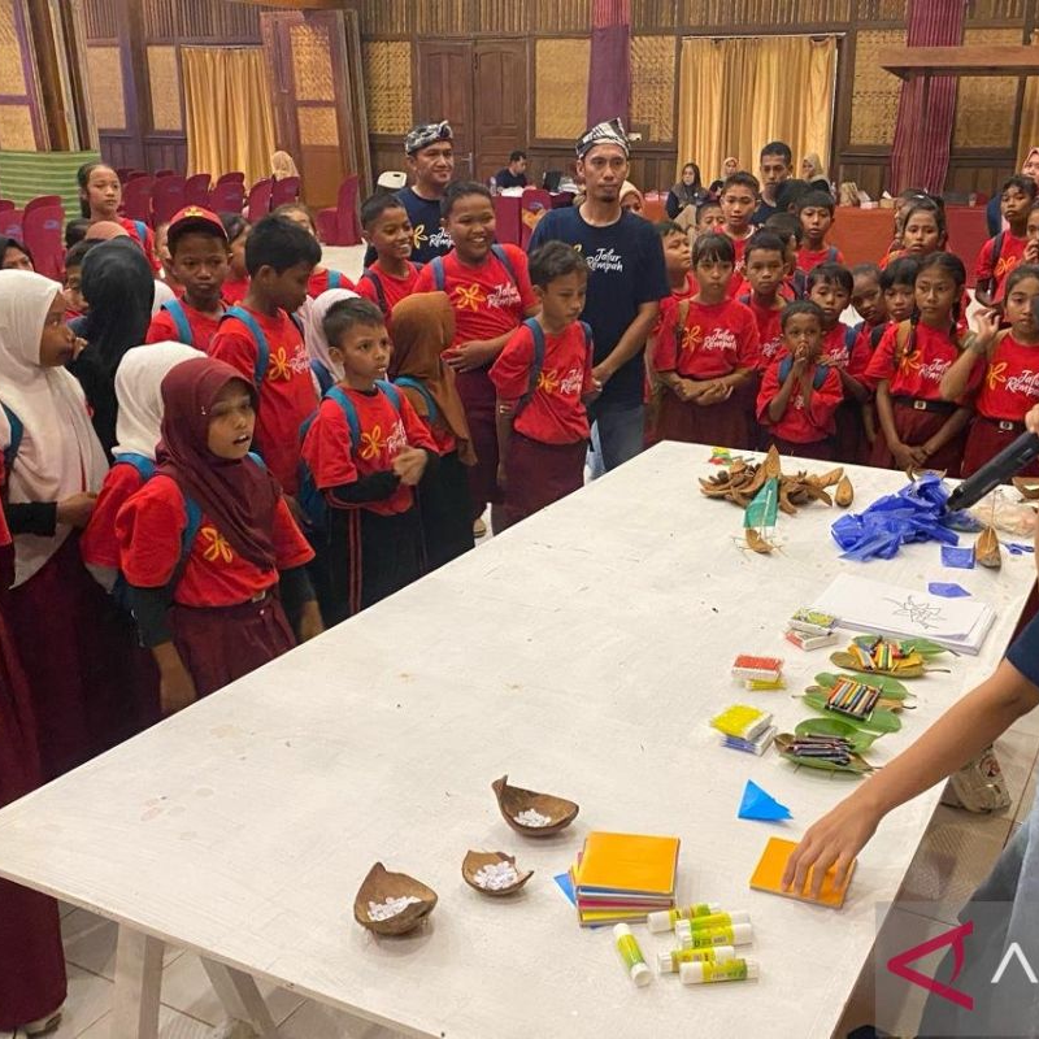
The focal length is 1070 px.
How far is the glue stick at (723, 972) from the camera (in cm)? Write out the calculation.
Endpoints: (679, 974), (757, 968)
Actual size ≈ 8.9 cm
Size in the image = √((757 - 679)² + (974 - 968)²) = 78 px
Depth = focal length × actual size / size in the image = 1070 × 8.9 / 78 = 122.1 cm
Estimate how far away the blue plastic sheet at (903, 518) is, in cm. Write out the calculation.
Endpoints: (838, 549), (949, 494)
Actual size ≈ 30.4 cm
Size in the image = √((949 - 838)² + (549 - 494)²) = 124 px
Depth = focal length × actual size / size in the image = 1070 × 30.4 / 124 = 262.3 cm
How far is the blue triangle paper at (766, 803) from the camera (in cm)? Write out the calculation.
Endpoints: (736, 813), (791, 813)
Actual size ≈ 7.6 cm
Size in the image = 791 - 736 = 55 px
Depth = focal length × actual size / size in the image = 1070 × 7.6 / 55 = 147.9 cm
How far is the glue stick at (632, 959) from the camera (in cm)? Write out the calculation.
Endpoints: (617, 924), (646, 986)
Actual size ≈ 7.9 cm
Size in the image = √((646 - 617)² + (986 - 924)²) = 68 px
Depth = focal length × actual size / size in the image = 1070 × 7.9 / 68 = 124.3 cm
